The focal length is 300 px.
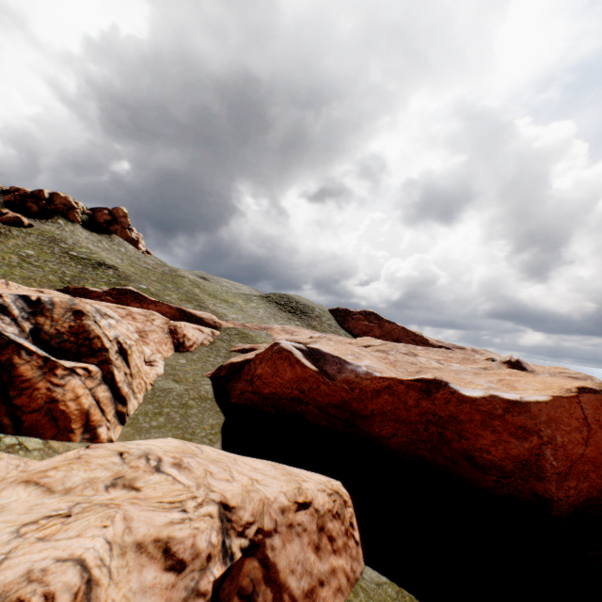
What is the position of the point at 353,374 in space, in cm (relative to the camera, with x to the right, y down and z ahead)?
(355, 503, 2048)

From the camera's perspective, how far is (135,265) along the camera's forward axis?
5528cm

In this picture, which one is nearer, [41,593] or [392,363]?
[41,593]

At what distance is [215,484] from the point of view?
11.1 m

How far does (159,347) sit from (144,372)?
519cm

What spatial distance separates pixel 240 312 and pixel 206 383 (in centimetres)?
2642

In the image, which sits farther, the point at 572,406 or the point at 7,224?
the point at 7,224

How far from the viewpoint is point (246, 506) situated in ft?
35.5

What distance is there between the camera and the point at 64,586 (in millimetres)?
6090

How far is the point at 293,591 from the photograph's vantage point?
10109 mm

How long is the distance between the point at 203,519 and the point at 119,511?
92.6 inches

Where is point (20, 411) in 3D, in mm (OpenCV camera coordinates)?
(-12003, 4725, 12867)

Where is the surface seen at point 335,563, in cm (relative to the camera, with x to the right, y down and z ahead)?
(135, 1032, 1181)

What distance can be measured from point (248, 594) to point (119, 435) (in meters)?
10.7

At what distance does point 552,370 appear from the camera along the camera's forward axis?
51750 mm

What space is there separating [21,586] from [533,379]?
2768 cm

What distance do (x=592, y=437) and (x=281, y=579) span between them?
20.1m

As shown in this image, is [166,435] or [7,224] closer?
[166,435]

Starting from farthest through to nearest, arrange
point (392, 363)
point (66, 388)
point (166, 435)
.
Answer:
1. point (392, 363)
2. point (166, 435)
3. point (66, 388)

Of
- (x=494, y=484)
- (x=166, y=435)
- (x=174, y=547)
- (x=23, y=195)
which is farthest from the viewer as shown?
(x=23, y=195)

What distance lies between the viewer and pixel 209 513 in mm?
9516

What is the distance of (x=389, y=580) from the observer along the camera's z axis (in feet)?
40.8

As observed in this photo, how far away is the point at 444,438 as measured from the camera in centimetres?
2008
